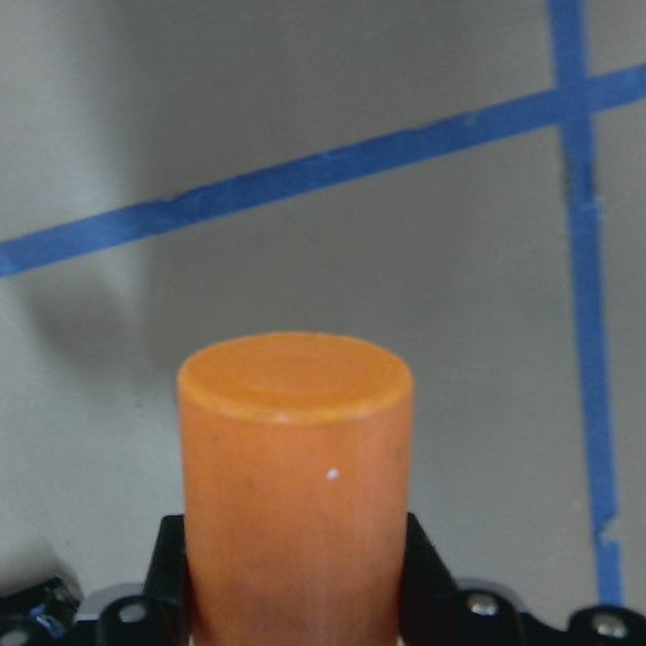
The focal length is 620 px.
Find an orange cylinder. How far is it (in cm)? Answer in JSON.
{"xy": [295, 417], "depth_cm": 10.7}
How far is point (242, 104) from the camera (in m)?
0.18
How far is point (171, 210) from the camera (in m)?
0.19
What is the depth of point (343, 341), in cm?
13.6
